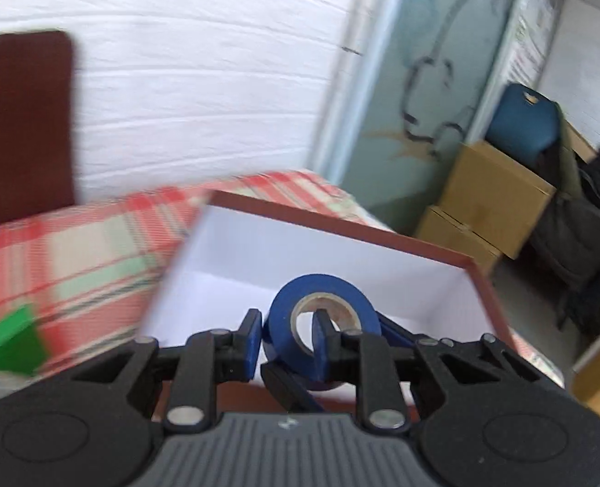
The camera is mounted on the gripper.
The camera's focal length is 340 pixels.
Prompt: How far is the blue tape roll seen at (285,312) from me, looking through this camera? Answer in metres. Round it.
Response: about 0.15 meters

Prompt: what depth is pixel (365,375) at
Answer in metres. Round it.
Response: about 0.08 meters

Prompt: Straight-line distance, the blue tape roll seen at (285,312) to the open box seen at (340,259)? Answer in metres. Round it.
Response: about 0.20 meters

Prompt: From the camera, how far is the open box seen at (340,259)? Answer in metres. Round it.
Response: about 0.34 meters

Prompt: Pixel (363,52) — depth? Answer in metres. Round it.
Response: about 0.58 meters

